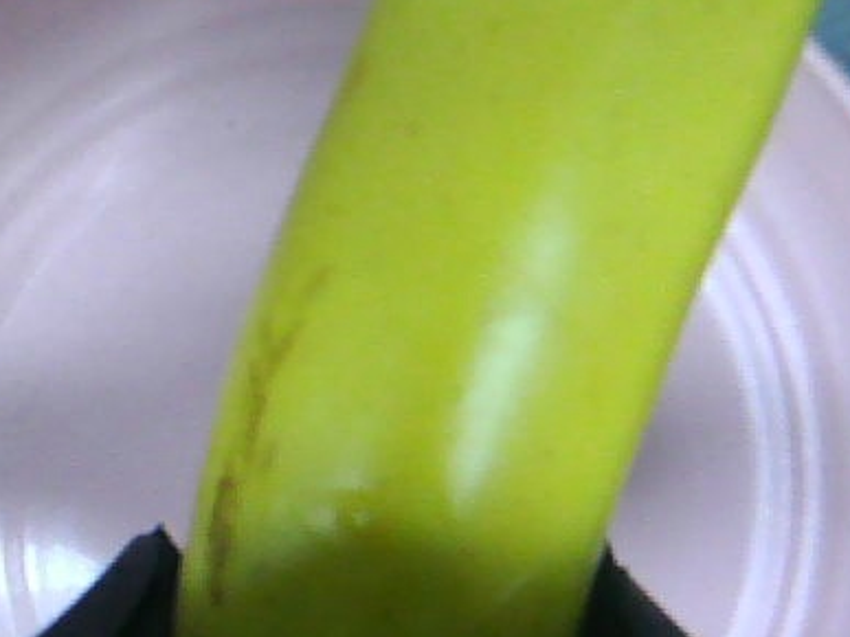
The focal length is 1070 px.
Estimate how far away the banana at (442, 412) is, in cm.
9.5
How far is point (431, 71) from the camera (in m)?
0.09
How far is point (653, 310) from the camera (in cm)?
9.3
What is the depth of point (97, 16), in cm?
15.4
